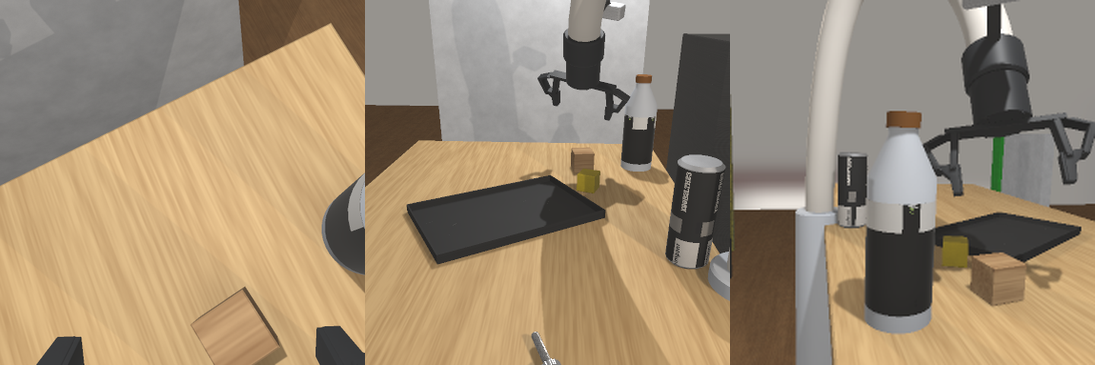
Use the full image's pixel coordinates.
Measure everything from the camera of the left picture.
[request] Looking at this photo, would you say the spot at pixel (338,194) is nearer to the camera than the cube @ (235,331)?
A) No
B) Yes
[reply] A)
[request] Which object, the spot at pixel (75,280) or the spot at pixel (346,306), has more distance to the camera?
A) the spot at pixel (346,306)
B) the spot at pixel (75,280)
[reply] B)
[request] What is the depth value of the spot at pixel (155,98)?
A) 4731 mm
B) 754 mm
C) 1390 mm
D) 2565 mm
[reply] B)
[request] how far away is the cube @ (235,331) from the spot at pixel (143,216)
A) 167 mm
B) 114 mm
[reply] B)
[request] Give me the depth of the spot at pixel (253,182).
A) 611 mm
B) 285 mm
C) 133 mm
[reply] B)
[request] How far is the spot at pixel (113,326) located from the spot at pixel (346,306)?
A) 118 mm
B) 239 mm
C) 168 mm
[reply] C)
